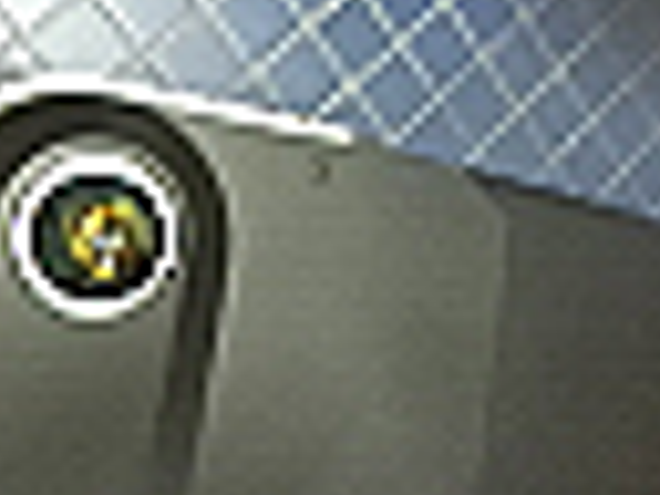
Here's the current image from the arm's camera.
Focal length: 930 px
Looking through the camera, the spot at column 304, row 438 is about 34.6 cm away.
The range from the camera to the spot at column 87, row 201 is 32.1 cm.
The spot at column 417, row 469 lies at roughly 36.2 cm from the camera.
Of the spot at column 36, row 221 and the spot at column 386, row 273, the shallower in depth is the spot at column 36, row 221.
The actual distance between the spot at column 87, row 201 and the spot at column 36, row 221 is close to 1.8 cm.
